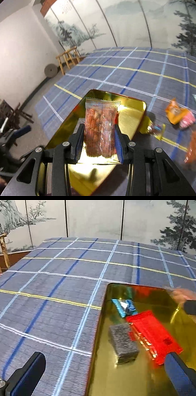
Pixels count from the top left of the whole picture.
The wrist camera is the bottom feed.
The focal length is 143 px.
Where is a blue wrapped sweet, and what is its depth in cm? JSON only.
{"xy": [125, 306], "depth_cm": 28.0}
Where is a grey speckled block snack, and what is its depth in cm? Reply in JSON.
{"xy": [124, 343], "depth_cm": 21.6}
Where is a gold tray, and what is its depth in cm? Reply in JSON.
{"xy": [129, 393], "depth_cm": 18.5}
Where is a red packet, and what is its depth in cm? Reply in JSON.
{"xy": [153, 337], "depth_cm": 23.8}
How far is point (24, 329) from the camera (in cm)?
25.8
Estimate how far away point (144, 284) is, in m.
0.381
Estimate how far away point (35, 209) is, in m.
1.015
